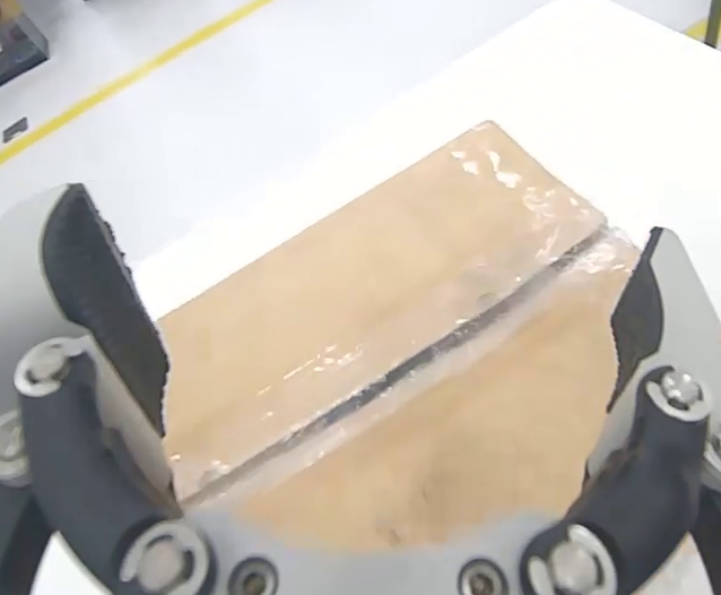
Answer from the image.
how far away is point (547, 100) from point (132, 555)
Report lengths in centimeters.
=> 59.1 cm
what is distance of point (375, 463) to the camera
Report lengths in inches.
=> 10.5 in
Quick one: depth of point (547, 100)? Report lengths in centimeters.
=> 55.5 cm
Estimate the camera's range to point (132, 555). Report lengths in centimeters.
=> 6.5 cm
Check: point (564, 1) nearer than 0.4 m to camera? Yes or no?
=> no
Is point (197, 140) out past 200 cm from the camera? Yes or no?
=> no
